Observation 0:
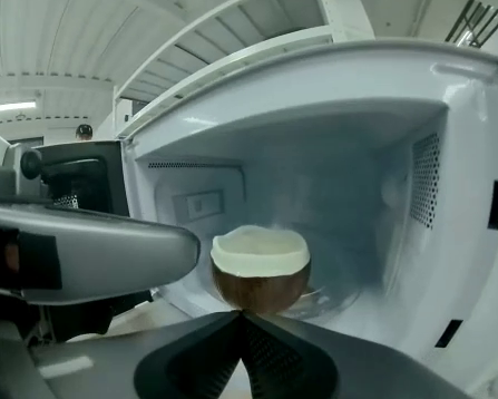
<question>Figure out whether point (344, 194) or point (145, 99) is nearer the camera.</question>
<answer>point (344, 194)</answer>
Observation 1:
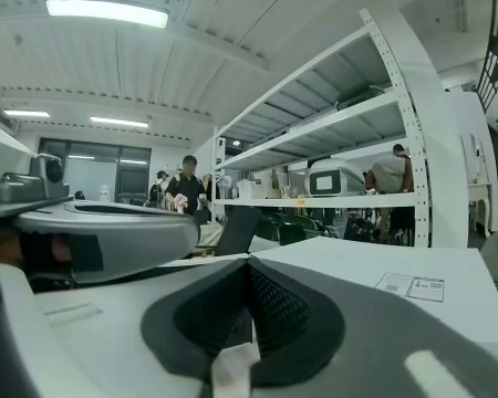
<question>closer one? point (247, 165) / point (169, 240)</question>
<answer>point (169, 240)</answer>
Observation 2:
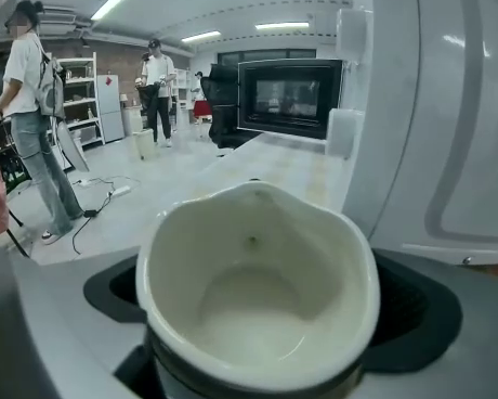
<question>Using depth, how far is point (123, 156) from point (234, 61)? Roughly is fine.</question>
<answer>390 centimeters</answer>
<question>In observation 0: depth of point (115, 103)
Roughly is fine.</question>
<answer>136 centimeters</answer>
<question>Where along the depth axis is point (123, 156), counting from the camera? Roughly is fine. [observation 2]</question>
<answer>227 centimeters</answer>
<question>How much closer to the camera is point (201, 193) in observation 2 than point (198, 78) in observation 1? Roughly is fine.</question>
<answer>188 centimeters</answer>
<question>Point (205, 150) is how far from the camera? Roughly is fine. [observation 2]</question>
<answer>253 centimeters</answer>
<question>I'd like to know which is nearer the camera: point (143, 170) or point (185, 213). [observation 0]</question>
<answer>point (143, 170)</answer>
